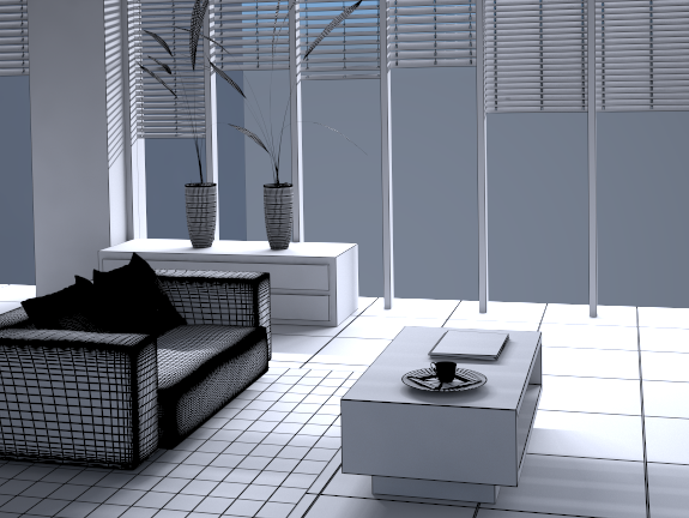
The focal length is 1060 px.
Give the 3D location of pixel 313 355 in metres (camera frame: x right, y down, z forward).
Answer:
(-0.18, 0.55, 6.18)

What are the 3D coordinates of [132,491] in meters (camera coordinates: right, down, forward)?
(-0.82, 0.88, 4.22)

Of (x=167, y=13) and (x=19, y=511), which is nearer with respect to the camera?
(x=19, y=511)

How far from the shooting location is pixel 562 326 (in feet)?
22.2

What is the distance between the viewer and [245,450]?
4.65 meters

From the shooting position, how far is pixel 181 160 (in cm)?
1845

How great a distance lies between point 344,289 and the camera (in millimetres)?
7028

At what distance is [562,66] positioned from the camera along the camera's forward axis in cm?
692

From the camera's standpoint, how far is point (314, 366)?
19.5 feet

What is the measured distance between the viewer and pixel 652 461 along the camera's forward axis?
14.5 feet

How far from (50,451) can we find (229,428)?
33.8 inches

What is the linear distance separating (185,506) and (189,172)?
49.3 feet

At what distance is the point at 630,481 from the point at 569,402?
1018 millimetres

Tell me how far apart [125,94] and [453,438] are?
4.58m

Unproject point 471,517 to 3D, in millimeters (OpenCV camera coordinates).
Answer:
(456, 915, 3924)

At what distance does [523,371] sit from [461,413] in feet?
1.76

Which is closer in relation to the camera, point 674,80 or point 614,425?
point 614,425

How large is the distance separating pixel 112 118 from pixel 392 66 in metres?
2.03

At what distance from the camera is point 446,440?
3938mm

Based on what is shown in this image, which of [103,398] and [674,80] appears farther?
[674,80]

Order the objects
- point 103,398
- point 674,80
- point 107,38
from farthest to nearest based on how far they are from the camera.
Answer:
point 107,38 > point 674,80 > point 103,398

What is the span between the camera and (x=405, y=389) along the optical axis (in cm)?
413

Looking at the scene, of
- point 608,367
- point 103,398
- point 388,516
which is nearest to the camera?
point 388,516
